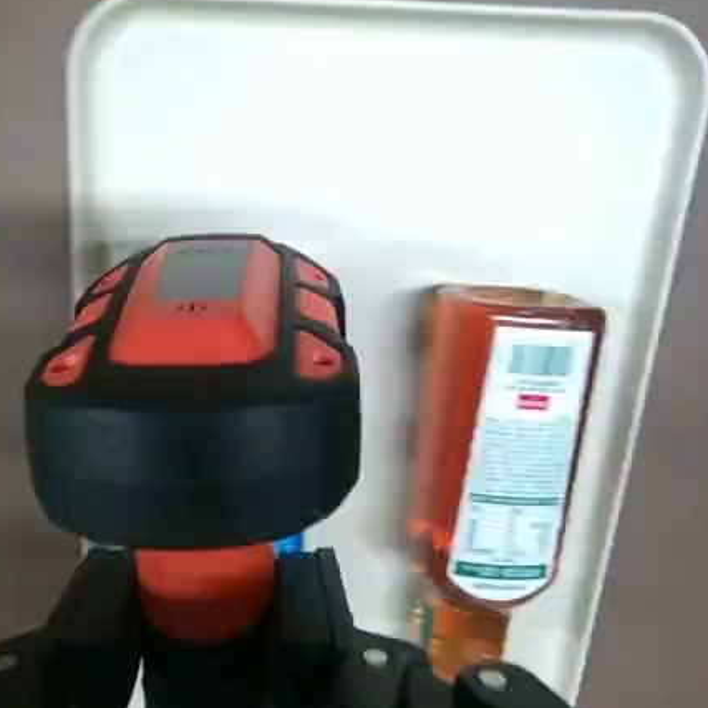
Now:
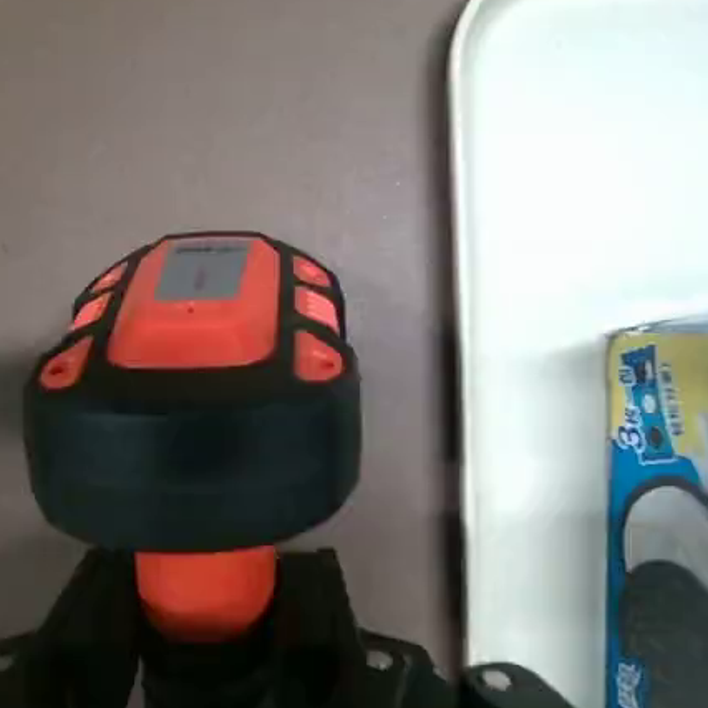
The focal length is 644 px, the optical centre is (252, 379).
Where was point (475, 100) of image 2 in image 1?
[100, 93]
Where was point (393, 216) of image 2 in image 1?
[45, 171]
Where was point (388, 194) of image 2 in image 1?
[42, 155]
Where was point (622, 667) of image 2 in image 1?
hidden
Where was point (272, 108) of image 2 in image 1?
out of view
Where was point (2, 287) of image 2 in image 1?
out of view
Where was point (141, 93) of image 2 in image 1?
out of view
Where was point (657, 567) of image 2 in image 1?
hidden
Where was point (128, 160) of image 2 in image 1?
out of view
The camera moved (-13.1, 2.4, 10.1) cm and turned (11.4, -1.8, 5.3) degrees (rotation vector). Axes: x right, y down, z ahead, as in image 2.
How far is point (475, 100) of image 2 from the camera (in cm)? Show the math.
Same point in image 1: (100, 93)
Lens distortion: small
With the camera's turn undone = (100, 93) rotated by (-11.4, 1.8, -5.3) degrees = (112, 250)
Parallax in x = 112 - 475 = -363 px
Pixels from centre = 112 - 252 = -140 px
Depth = (focal length · move right - pixels from centre · move ahead) / parallax = (644 · (-13.1) - (-140) · 10.1) / (-363) = (-8436.4 - (-1414)) / (-363) = -7022.4 / (-363) = 19.3 cm
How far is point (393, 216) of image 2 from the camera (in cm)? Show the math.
Same point in image 1: (45, 171)
Lens distortion: small
With the camera's turn undone = (45, 171) rotated by (-11.4, 1.8, -5.3) degrees = (63, 325)
Parallax in x = 63 - 393 = -330 px
Pixels from centre = 63 - 252 = -189 px
Depth = (focal length · move right - pixels from centre · move ahead) / parallax = (644 · (-13.1) - (-189) · 10.1) / (-330) = (-8436.4 - (-1908.9)) / (-330) = -6527.5 / (-330) = 19.8 cm
